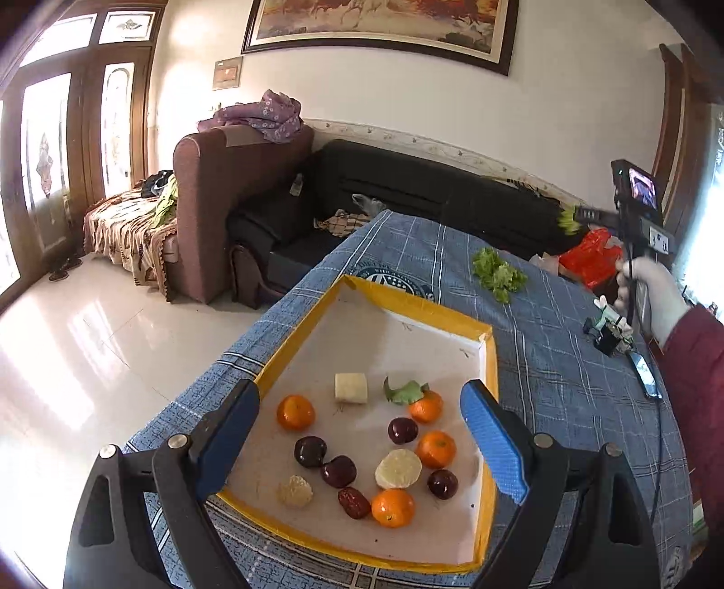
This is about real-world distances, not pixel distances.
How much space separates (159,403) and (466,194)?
186.1 centimetres

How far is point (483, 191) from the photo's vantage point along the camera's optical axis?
1375 millimetres

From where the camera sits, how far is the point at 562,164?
1264 mm

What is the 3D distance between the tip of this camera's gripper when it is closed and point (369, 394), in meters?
0.175

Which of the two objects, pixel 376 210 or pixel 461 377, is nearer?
pixel 461 377

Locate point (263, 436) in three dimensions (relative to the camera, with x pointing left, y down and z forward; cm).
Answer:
(9.0, 12.2, 22.7)

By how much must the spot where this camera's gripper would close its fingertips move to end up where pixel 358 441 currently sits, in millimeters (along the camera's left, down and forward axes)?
(2, 97, 116)

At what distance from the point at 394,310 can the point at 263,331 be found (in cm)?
18.7

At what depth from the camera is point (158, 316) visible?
1.283 m

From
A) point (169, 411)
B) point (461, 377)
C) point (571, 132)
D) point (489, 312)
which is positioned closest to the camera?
point (169, 411)

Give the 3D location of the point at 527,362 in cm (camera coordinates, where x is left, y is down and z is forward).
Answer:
(-26.3, 9.1, 37.5)

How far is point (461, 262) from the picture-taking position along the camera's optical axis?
60.9 centimetres

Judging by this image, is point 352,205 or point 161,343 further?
point 352,205

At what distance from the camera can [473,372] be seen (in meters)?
0.346

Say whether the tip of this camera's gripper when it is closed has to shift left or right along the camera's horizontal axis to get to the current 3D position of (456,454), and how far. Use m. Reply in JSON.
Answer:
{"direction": "right", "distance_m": 0.099}

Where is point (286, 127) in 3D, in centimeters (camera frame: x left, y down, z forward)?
(37.0, -87.8, 114.7)

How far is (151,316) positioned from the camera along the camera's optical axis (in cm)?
127.6

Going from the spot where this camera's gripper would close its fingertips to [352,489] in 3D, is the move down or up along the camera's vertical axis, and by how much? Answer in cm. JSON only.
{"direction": "down", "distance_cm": 11.8}

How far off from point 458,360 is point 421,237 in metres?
0.375

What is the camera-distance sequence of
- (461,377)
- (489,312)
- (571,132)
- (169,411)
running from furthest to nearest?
(571,132)
(489,312)
(461,377)
(169,411)

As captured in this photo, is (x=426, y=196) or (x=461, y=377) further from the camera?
(x=426, y=196)

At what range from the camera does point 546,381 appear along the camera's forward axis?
348mm

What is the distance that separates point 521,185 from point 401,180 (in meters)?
0.777

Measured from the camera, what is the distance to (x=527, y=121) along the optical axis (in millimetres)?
1210

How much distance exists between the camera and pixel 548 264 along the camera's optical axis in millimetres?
1110

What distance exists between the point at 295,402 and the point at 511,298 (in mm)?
488

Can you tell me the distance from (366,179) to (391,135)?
389 millimetres
